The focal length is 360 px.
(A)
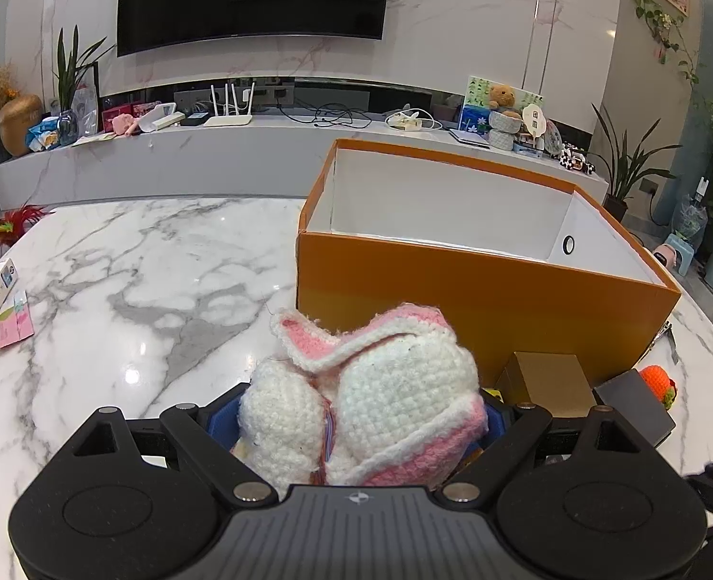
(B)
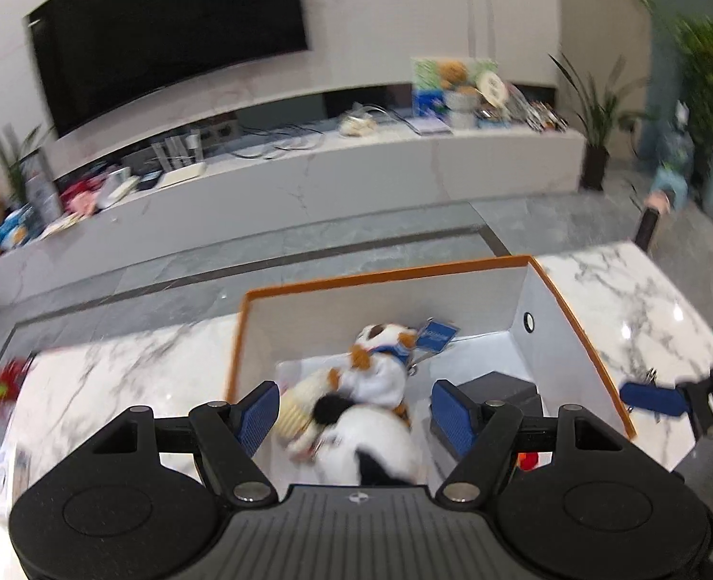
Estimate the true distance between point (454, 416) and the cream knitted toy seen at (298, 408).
7.7 in
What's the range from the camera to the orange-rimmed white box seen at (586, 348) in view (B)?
9.7 in
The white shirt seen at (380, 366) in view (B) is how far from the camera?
10.5 in
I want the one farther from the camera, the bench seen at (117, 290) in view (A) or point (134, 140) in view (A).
point (134, 140) in view (A)
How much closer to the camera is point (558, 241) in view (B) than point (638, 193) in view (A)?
17.9 in
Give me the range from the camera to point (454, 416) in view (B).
4.5 in
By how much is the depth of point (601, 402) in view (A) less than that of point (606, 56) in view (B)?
39.2 in
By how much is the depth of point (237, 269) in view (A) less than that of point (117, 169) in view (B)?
38.6 in
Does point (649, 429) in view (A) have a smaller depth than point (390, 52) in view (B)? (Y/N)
Y
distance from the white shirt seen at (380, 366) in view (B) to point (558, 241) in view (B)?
48.1 in
